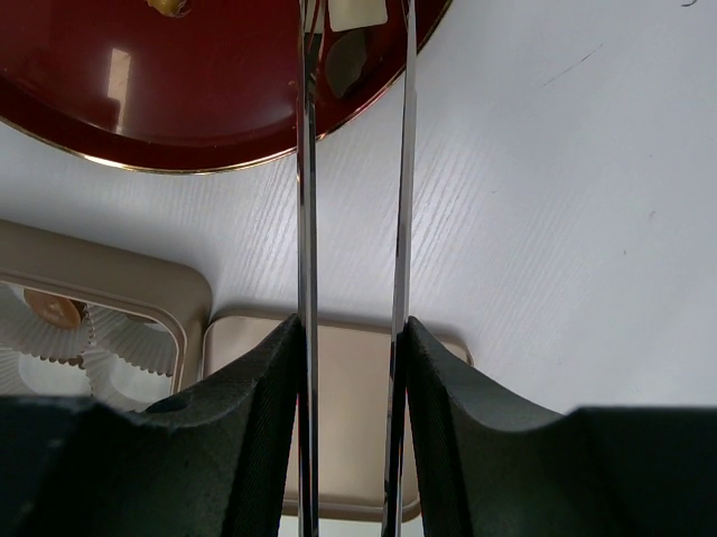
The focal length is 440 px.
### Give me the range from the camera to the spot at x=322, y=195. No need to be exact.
26 cm

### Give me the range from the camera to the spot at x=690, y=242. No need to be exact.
29 cm

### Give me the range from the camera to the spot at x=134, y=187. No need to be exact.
25 cm

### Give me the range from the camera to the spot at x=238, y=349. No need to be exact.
30 cm

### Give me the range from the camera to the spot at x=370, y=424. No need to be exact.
34 cm

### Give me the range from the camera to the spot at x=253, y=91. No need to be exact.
23 cm

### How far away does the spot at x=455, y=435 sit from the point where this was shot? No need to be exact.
7 cm

